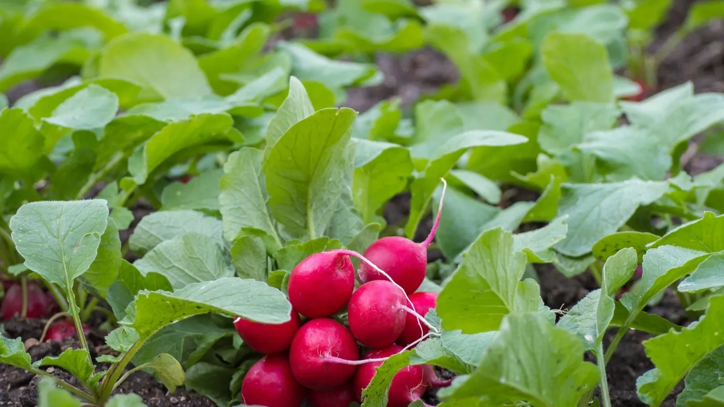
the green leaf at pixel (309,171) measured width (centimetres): 3
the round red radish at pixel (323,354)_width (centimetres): 3
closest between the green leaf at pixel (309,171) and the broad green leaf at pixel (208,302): broad green leaf
